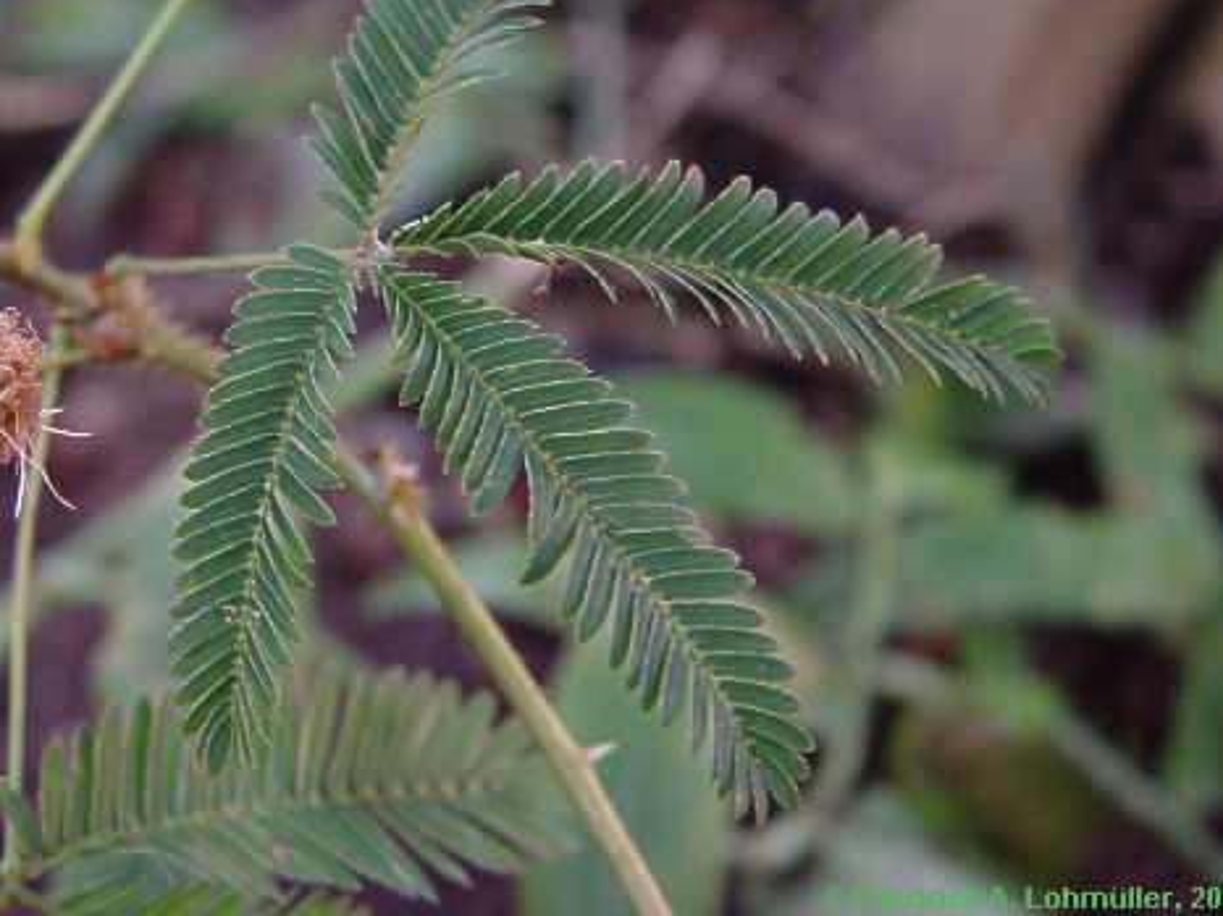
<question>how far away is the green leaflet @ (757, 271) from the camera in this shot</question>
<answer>15.7 centimetres</answer>
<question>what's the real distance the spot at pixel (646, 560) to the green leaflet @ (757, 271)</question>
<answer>2.1 centimetres</answer>
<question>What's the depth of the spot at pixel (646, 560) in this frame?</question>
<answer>15.5 centimetres</answer>
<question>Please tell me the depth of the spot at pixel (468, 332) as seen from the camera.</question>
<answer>15.7 centimetres</answer>
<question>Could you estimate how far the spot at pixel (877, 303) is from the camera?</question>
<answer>15.7 centimetres</answer>
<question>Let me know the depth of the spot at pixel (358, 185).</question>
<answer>16.2 centimetres</answer>
